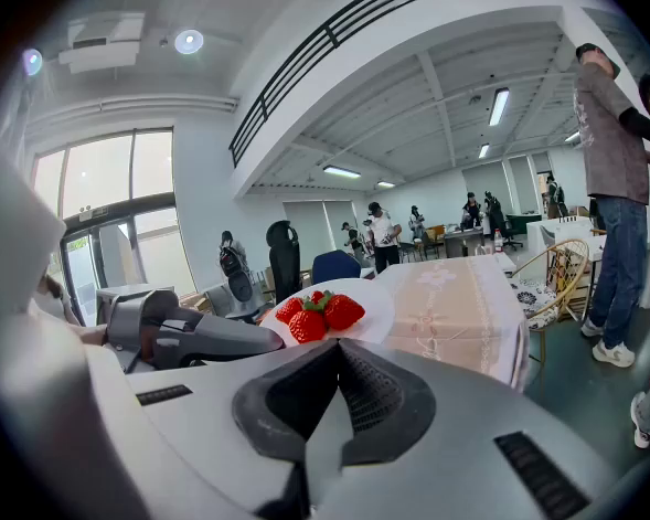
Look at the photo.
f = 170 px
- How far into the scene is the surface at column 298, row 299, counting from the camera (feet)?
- 0.6 ft
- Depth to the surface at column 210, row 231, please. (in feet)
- 9.7 ft
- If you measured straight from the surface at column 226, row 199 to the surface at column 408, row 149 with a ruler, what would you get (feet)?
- 14.0 ft
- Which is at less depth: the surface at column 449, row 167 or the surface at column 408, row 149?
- The surface at column 408, row 149
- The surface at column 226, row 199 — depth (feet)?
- 10.5 ft
